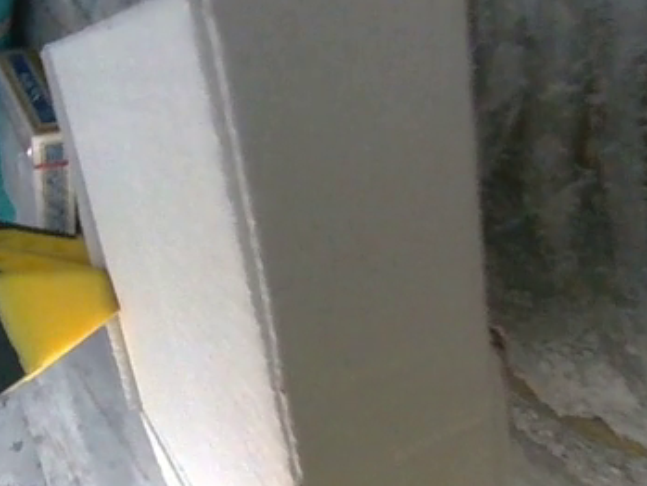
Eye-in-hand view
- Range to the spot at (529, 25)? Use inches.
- 5 inches
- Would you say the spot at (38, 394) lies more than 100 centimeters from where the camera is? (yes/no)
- No
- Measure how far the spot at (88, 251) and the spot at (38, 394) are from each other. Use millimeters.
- 460 millimeters
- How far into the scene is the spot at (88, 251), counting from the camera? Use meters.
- 0.26 meters
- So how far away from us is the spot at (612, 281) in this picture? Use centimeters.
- 11 centimeters
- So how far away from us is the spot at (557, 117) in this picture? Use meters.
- 0.12 meters
